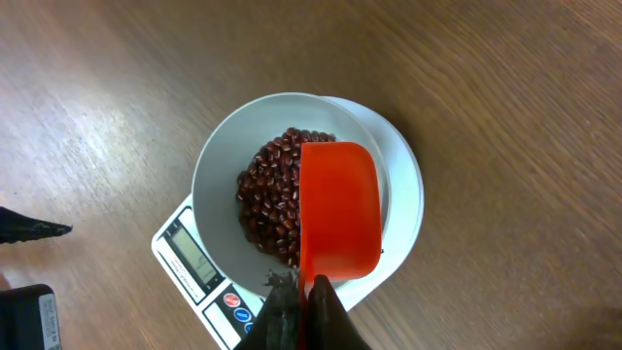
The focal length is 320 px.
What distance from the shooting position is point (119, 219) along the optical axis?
0.313m

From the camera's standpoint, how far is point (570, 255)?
21.8 cm

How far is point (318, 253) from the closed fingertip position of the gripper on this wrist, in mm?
14

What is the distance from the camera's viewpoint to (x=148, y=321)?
0.298 m

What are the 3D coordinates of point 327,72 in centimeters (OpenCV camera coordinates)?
(1.6, -8.7, 26.9)

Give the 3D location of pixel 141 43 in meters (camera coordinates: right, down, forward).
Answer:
(-0.170, -0.134, 0.319)

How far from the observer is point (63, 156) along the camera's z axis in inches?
13.21

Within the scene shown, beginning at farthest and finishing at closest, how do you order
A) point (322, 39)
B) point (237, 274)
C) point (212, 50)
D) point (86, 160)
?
point (86, 160) > point (212, 50) > point (322, 39) > point (237, 274)

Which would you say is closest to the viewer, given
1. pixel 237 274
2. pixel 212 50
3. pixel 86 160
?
pixel 237 274

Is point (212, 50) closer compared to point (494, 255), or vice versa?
point (494, 255)

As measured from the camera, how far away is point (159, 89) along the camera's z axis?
1.016 feet

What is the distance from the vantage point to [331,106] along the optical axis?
18.1cm

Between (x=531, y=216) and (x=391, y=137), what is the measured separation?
0.388ft

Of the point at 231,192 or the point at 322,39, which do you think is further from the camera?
the point at 322,39

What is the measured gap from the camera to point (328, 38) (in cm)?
27.0

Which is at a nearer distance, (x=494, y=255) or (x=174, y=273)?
(x=494, y=255)

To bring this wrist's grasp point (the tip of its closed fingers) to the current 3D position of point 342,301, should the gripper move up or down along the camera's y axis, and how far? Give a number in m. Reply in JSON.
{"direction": "down", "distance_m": 0.059}

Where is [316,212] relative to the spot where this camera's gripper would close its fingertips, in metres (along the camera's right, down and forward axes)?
(0.003, -0.022, 0.012)

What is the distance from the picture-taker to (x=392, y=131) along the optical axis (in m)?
0.216

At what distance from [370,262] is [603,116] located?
0.740 ft

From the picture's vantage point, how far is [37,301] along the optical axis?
13.0 centimetres

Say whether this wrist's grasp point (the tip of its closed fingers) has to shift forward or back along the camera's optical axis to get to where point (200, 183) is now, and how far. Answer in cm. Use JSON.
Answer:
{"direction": "forward", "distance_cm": 10.5}

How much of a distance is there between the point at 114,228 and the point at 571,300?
39.0 centimetres

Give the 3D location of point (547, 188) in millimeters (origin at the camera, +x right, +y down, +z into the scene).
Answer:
(171, 10, 223)

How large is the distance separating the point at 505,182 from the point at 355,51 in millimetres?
156

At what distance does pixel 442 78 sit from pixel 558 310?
0.186 meters

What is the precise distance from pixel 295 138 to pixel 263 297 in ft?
0.349
